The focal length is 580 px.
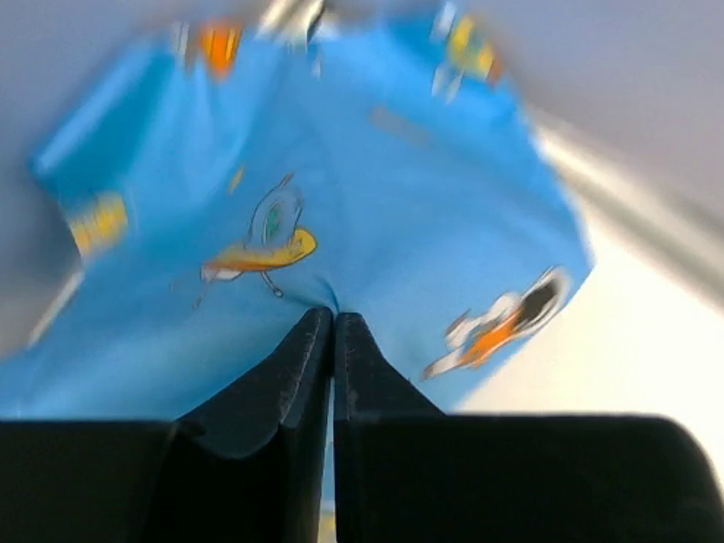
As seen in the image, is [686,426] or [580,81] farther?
[686,426]

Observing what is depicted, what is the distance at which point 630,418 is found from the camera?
1.40 inches

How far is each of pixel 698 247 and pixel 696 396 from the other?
0.09 m

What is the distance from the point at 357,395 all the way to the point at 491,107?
0.25 meters

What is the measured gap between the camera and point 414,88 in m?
0.31

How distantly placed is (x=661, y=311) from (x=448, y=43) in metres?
0.19

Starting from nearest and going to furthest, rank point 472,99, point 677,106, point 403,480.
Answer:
1. point 403,480
2. point 677,106
3. point 472,99

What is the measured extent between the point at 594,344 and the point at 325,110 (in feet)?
0.64

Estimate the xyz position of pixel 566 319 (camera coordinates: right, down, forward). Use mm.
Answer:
(113, 26, 320)

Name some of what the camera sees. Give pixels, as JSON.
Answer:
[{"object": "blue cartoon-printed fabric cloth", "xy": [332, 176]}]

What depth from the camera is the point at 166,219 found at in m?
0.27

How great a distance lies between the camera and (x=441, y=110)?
0.30 m

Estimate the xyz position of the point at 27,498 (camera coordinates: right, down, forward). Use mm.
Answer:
(-18, 12, 31)

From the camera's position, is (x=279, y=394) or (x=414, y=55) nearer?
(x=279, y=394)

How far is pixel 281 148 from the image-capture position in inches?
11.39

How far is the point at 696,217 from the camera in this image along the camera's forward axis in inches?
12.95

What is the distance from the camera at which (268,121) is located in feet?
0.97

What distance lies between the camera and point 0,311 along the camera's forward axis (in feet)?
0.82
